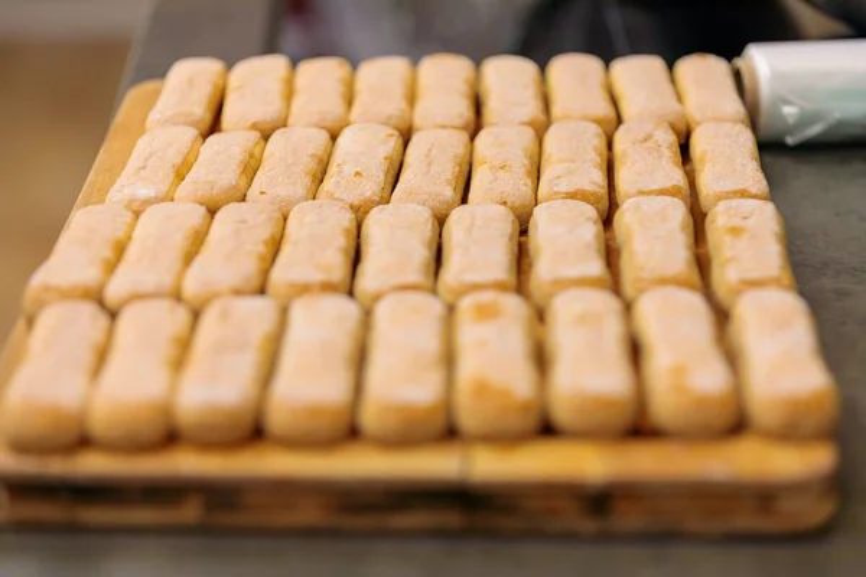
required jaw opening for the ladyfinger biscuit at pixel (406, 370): 0.031m
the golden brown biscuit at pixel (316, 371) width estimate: 0.031m
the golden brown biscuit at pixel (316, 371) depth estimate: 0.585m
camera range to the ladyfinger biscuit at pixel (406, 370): 0.585m
